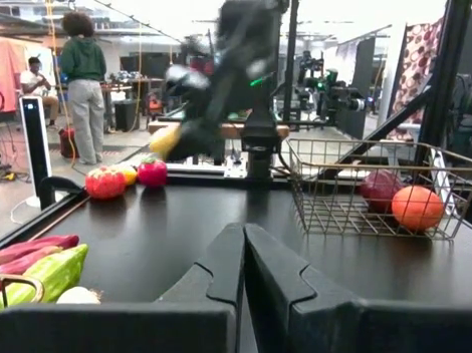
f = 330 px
How far are the fingers' ends from the green pepper at column 56, row 270 (centimetres)? Digits only.
31.0
